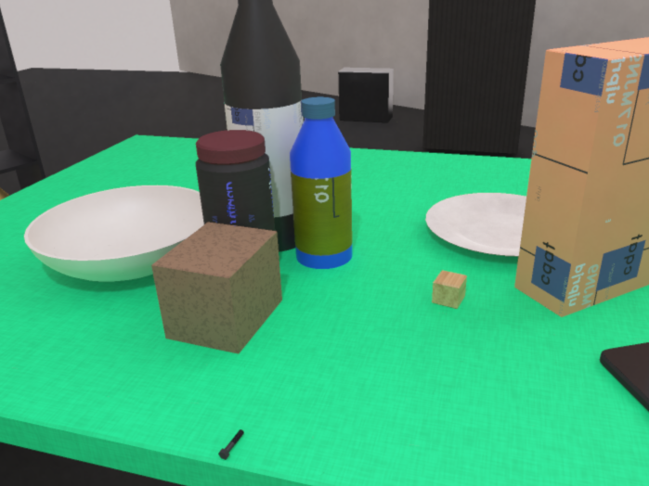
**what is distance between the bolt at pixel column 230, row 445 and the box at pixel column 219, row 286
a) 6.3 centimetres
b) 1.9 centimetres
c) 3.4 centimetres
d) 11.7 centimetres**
d

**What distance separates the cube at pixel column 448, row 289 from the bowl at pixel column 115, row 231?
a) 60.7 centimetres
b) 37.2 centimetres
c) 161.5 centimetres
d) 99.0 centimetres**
b

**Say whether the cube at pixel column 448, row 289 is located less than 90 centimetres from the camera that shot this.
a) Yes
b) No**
a

